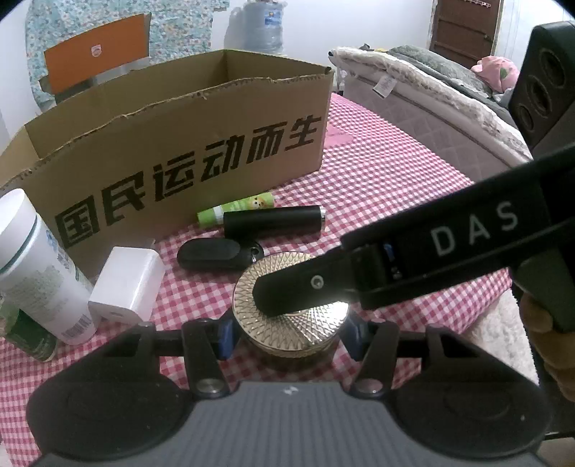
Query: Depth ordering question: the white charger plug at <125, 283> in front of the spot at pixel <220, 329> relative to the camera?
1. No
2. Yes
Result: 1
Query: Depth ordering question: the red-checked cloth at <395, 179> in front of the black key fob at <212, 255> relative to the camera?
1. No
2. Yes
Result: 1
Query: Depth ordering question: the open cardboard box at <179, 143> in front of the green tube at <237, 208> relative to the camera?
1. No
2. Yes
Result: 2
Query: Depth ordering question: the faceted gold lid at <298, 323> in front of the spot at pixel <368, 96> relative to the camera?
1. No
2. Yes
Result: 2
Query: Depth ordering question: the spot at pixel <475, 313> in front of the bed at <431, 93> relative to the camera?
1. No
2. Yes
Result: 2
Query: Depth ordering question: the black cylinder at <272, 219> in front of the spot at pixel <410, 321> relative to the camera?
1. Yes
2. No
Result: 2
